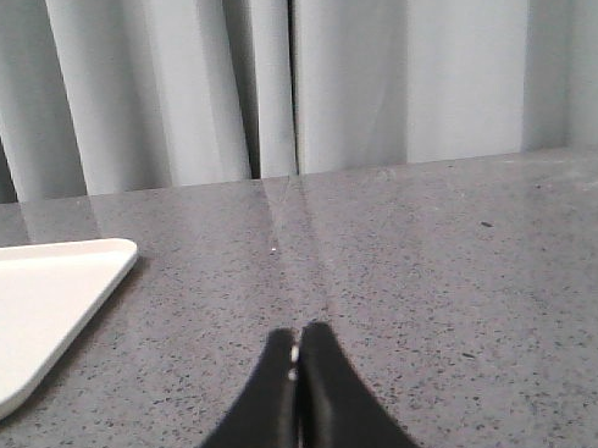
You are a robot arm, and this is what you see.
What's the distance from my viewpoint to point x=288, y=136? Approximately 0.64 m.
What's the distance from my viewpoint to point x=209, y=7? Approximately 0.60 m.
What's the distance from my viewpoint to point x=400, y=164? Approximately 0.69 m.
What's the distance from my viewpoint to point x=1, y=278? Approximately 0.46 m.
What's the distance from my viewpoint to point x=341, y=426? Approximately 0.08 m.
